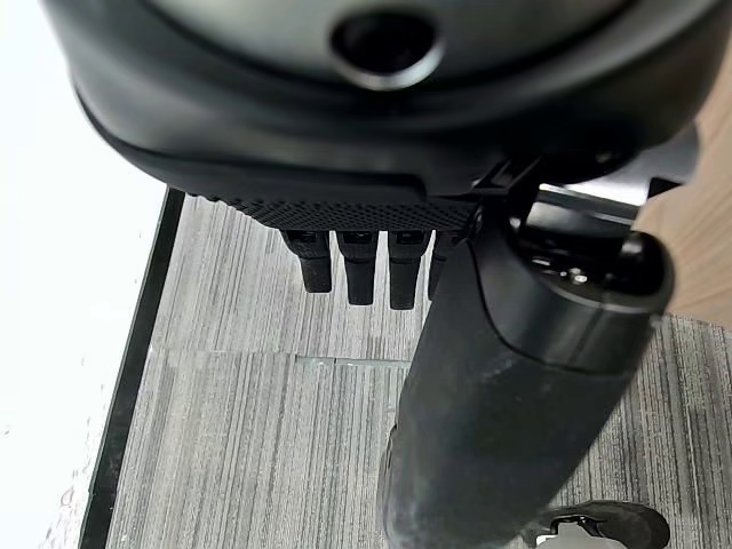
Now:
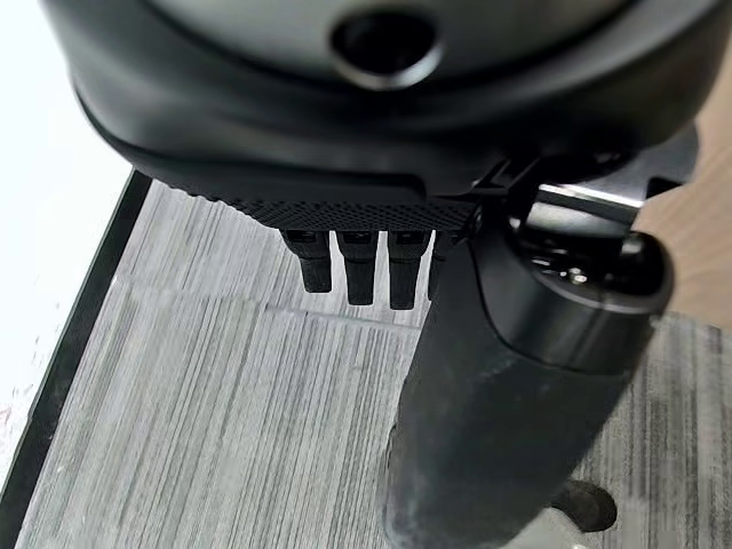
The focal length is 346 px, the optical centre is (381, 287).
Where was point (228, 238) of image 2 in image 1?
[251, 293]
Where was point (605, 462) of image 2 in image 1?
[652, 481]
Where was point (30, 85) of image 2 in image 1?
[50, 182]
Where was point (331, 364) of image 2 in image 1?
[365, 409]
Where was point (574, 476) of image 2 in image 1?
[620, 497]
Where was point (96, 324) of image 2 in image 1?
[139, 395]
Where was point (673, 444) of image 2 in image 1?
[717, 455]
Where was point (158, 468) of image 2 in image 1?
[215, 529]
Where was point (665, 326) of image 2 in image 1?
[694, 334]
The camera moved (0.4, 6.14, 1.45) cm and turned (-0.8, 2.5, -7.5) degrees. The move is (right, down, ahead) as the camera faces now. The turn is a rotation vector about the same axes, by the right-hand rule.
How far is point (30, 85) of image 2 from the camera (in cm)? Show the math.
Same point in image 1: (50, 182)
Lens distortion: too large to triangulate
Depth ≈ 51.5 cm
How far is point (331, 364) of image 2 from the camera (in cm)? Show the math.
Same point in image 1: (365, 409)
Lens distortion: small
Without the rotation = (365, 409) rotated by (0.8, -2.5, 7.5) degrees = (335, 400)
Parallax in y = 400 - 364 = 36 px
Pixels from centre = 400 - 287 = 113 px
Depth = (focal length × move down - pixels from centre × move ahead) / parallax = (346 × 6.14 - 113 × 1.45) / 36 = (2124.44 - 163.85) / 36 = 1960.59 / 36 = 54.5 cm
